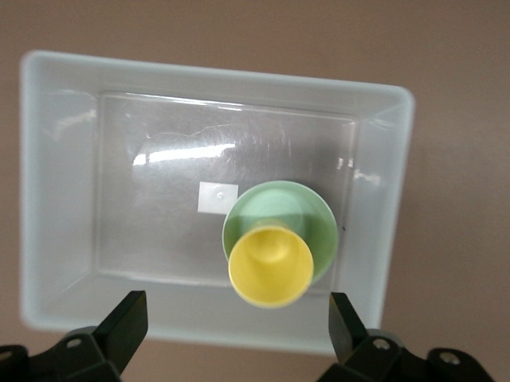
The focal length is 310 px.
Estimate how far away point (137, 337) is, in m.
0.14
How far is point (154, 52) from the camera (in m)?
0.34
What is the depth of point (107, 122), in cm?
35.2
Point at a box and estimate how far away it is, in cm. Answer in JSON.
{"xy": [60, 199], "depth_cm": 30.6}
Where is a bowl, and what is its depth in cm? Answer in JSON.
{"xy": [310, 216], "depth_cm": 36.0}
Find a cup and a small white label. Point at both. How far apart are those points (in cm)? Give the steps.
Cup: at (271, 267), depth ~ 35.4 cm
Small white label: at (217, 196), depth ~ 36.4 cm
Difference in the image plane ~ 10.2 cm
Depth difference = 36.4 - 35.4 = 1.0 cm
Distance = sqrt(difference in the image plane**2 + depth difference**2) = sqrt(10.2**2 + 1.0**2) = 10.2 cm
